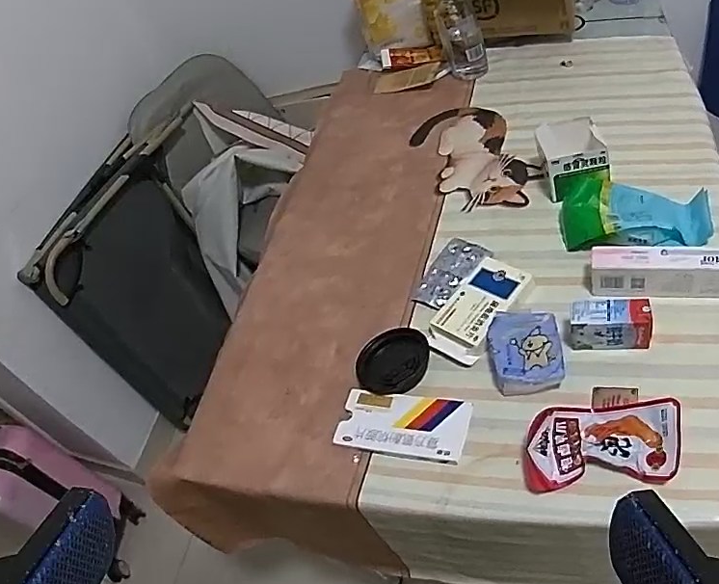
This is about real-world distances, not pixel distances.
how far away is the spot at pixel (77, 435) from the spot at pixel (451, 236)
No need to be exact. -> approx. 41 inches
Let me check the distance from the spot at pixel (252, 537) to the spot at pixel (554, 516). No need to be exact. -> approx. 16 inches
How far is the spot at pixel (350, 48) to the spot at pixel (229, 367)? No need to be exact. -> approx. 36 inches
The spot at pixel (451, 236) is further than the spot at pixel (554, 516) by how much? No need to be exact. -> approx. 10 inches
For this image, determine the depth of the spot at pixel (350, 48). No need to be exact. -> approx. 52 inches
which is nearer, the spot at pixel (77, 435) or the spot at pixel (566, 509) -> the spot at pixel (566, 509)
From this vantage point, how far off is the spot at pixel (229, 367)? No need to be exact. -> approx. 28 inches
Find the distance between the spot at pixel (252, 537) and the camera. No need to be exact. -> approx. 28 inches
